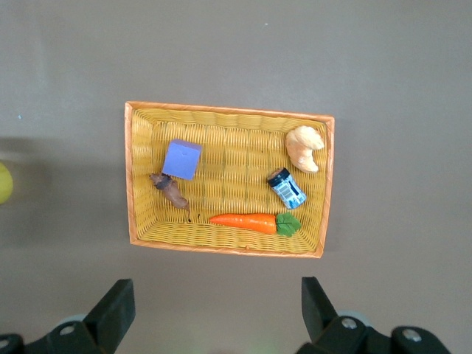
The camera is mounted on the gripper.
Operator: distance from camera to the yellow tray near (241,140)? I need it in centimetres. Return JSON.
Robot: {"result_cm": 59.4}
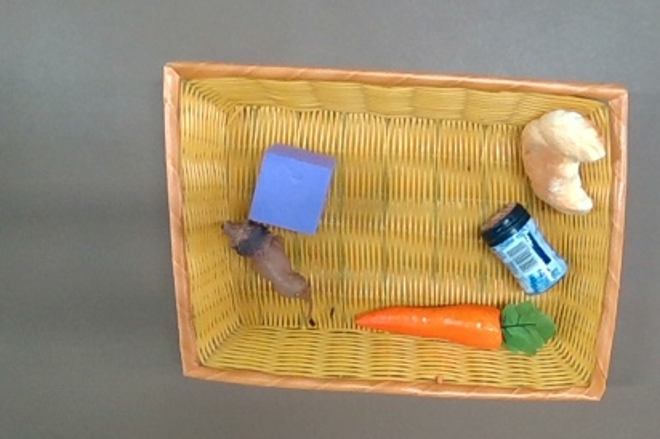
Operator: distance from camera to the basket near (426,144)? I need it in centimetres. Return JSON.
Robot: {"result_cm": 58.4}
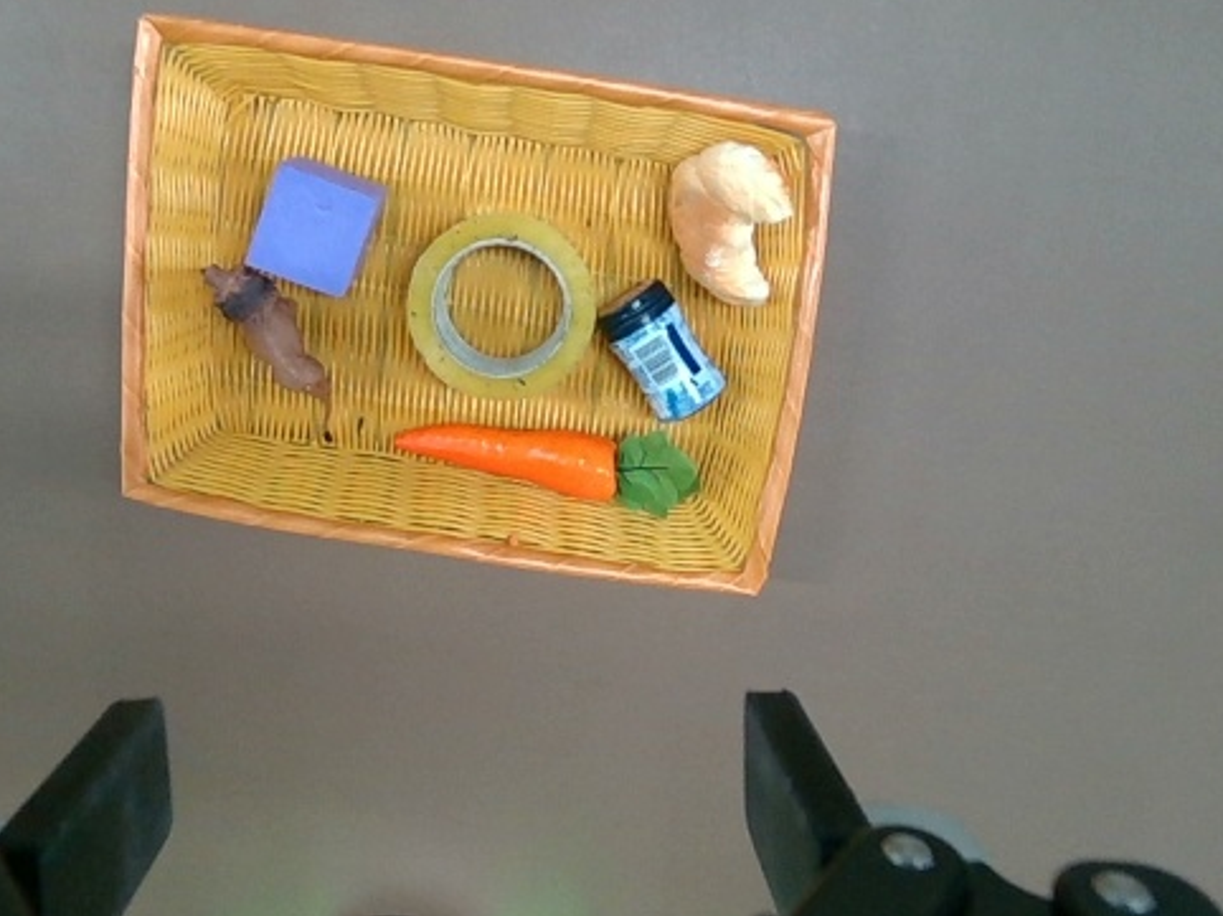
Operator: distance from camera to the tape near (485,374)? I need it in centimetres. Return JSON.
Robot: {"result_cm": 60.2}
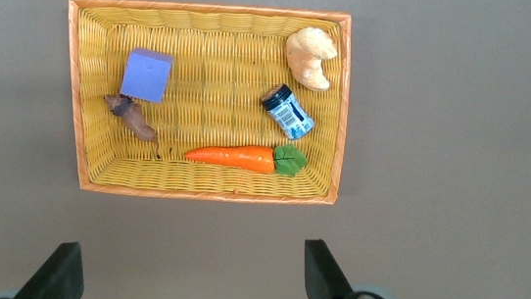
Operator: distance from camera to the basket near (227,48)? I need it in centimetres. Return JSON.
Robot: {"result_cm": 58.6}
